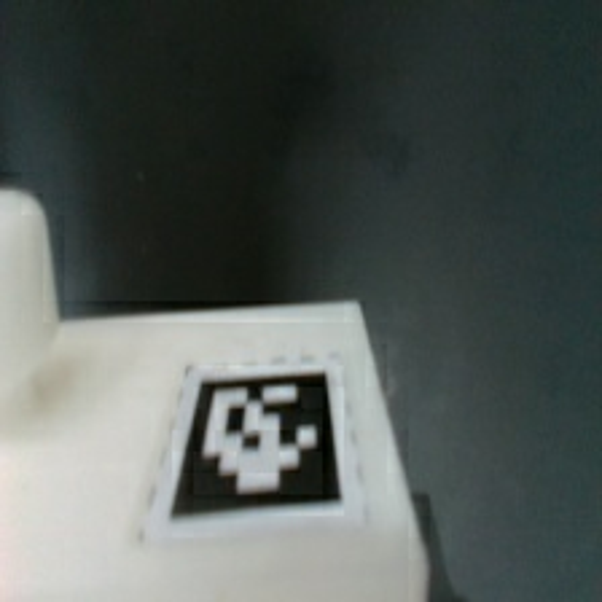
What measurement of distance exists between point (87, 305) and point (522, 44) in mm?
135

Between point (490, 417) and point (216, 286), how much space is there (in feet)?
0.31

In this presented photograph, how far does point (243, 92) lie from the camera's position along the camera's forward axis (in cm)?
11.9

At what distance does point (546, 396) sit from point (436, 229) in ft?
0.18

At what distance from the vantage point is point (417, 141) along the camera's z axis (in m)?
0.12

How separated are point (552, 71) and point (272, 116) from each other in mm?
80

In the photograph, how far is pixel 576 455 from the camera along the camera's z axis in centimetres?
15.0

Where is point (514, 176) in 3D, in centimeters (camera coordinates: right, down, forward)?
(6.3, -2.0, 12.8)

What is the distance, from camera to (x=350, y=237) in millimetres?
129

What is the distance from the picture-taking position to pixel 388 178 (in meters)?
0.13

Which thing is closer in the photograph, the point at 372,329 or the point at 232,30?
the point at 232,30

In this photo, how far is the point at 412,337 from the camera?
137 mm

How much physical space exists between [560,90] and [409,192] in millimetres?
46

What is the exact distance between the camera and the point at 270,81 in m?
0.12

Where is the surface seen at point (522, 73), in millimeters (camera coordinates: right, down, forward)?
(62, -36, 122)

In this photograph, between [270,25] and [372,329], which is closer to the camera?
[270,25]

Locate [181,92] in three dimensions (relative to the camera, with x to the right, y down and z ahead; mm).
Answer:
(-34, -32, 118)

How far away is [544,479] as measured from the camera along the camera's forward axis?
0.15 metres

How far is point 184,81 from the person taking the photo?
0.12 m

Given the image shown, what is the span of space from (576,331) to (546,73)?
50mm
